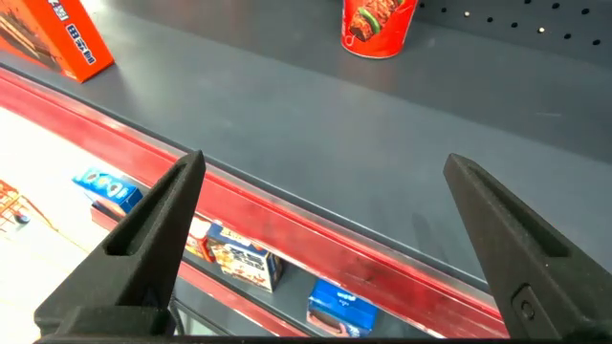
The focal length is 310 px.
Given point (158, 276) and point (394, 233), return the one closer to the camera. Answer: Point (158, 276)
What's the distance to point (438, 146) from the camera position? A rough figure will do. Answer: 0.27 meters
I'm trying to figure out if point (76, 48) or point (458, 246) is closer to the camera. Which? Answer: Point (458, 246)
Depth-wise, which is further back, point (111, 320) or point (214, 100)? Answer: Point (214, 100)
